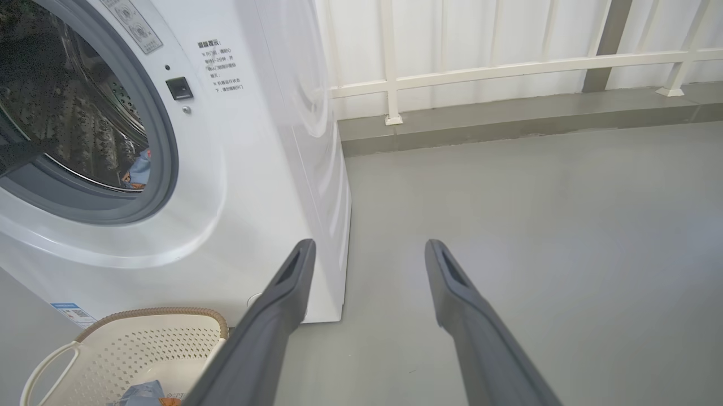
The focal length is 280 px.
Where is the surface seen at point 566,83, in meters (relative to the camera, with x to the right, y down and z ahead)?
(0.841, -0.486, 1.102)

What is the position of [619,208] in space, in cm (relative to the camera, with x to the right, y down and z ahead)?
(63.8, 1.7, 66.2)

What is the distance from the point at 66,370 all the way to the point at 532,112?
1.402 metres

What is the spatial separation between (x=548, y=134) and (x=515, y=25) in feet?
1.311

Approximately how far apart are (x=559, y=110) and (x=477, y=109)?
289 mm

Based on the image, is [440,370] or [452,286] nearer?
[452,286]

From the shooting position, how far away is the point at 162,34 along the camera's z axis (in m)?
0.258

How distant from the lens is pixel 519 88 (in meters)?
1.118

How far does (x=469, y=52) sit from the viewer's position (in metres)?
0.988

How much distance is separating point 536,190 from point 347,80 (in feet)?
2.400

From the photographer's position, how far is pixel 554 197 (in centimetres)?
73.2

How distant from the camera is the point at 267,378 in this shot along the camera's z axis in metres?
0.061

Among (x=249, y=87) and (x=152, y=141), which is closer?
(x=249, y=87)

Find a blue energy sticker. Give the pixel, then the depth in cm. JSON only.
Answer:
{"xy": [70, 310], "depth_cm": 51.8}

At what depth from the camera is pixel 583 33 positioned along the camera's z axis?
37.02 inches

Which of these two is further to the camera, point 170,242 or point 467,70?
point 467,70

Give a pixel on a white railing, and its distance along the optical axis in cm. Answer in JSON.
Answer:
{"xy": [508, 67], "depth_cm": 99.4}

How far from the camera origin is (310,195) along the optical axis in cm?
39.9

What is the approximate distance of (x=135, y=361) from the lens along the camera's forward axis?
0.502 meters
